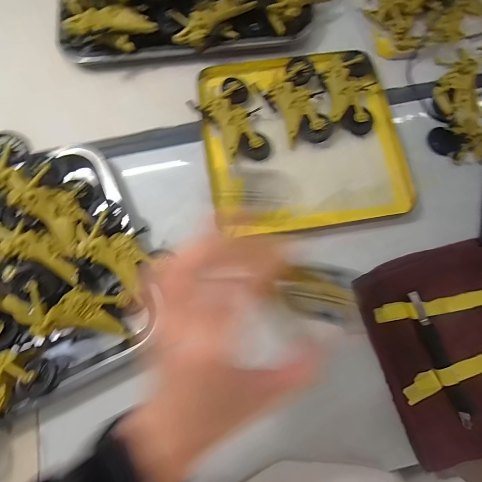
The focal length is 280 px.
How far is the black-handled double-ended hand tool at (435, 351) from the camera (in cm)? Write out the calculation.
Opposite edges: (409, 292), (472, 427)
Actual size across the line of sight ≈ 15.3 cm
Size in pixels = √((472 - 409)² + (427 - 292)²) = 149 px
Depth = focal length × actual size / size in pixels = 280 × 15.3 / 149 = 28.8 cm
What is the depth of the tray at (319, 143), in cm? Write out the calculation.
Opposite edges: (206, 163), (397, 132)
Actual size across the line of sight ≈ 24.1 cm
Size in pixels = √((397 - 206)² + (163 - 132)²) = 193 px
Depth = focal length × actual size / size in pixels = 280 × 24.1 / 193 = 35.0 cm
